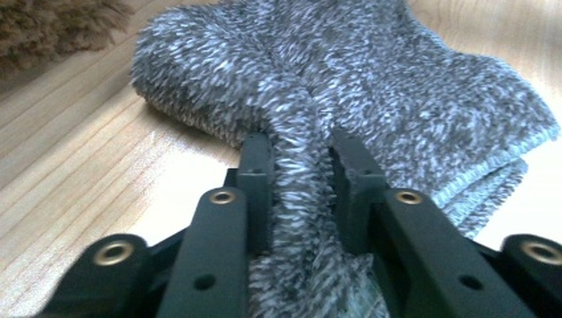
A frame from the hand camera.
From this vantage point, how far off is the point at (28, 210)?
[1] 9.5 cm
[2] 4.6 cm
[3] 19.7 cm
[1] 9.5 cm
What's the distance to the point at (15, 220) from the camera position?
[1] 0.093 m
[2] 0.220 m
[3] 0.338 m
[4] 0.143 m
[1] 0.093 m
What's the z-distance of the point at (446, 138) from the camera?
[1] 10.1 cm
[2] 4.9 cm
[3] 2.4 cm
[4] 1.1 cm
[1] 10.1 cm
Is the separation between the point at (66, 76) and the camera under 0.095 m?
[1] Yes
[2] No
[2] No
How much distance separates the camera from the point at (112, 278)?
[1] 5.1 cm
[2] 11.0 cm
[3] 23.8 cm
[1] 5.1 cm
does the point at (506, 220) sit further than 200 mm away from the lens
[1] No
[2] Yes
[1] No
